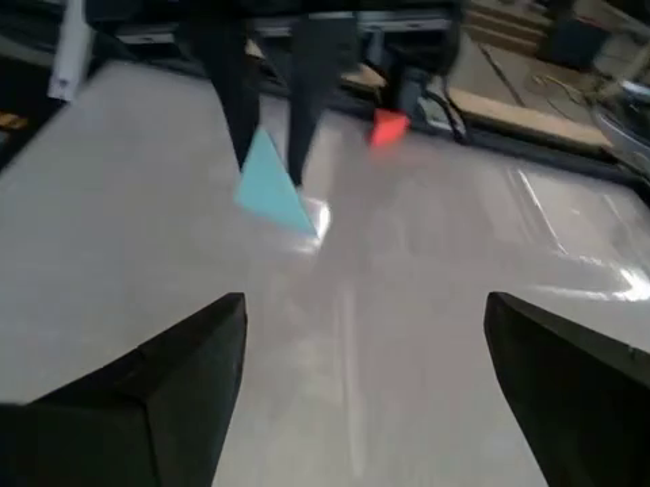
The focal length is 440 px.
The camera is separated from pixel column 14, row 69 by 45.1 cm.
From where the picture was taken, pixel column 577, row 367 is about 7.4 cm away.
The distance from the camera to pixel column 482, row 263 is 42.4 cm.
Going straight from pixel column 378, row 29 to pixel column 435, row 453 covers 24.9 cm.
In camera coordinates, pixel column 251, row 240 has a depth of 36.6 cm.
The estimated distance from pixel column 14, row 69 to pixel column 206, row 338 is 52.0 cm.
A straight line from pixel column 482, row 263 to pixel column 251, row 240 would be 22.1 cm long.
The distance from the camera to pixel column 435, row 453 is 27.7 cm.
